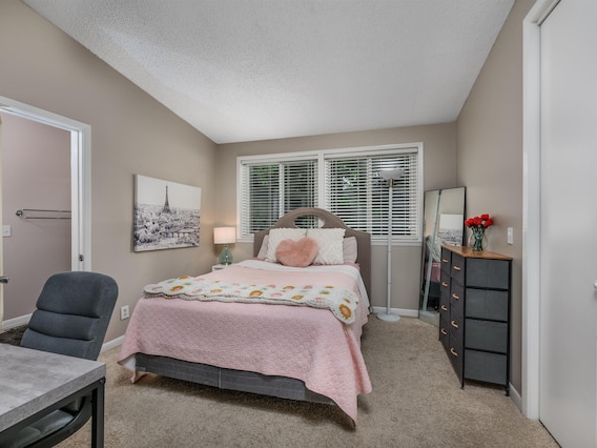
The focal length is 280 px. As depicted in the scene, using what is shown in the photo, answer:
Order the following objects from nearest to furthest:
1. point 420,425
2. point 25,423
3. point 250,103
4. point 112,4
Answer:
1. point 25,423
2. point 420,425
3. point 112,4
4. point 250,103

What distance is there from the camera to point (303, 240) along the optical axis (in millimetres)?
3486

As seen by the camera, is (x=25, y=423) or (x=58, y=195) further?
(x=58, y=195)

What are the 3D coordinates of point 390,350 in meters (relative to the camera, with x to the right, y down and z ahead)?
(0.87, 1.20, 2.65)

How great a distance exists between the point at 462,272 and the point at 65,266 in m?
4.46

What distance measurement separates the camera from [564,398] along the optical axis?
143cm

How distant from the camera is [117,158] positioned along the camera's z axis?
279cm

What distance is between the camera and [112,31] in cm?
223

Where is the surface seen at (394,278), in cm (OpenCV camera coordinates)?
(129, 73, 373)

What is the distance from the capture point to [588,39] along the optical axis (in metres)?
1.28

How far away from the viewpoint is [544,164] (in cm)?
163

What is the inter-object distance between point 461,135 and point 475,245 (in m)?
1.62

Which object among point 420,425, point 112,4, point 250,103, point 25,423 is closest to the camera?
point 25,423

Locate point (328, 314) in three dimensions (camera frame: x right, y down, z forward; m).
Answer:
(0.19, 0.57, 1.73)

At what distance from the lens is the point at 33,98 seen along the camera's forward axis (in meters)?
2.14

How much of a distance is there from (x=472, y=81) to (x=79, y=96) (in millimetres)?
3622

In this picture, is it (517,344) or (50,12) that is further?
(50,12)

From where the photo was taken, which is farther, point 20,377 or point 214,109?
point 214,109

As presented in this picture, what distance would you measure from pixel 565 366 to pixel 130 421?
2449mm

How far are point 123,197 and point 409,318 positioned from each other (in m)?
3.61

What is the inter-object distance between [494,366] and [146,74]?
389 centimetres

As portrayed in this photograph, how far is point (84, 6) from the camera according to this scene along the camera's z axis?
2030 millimetres

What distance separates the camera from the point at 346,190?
4.02 meters
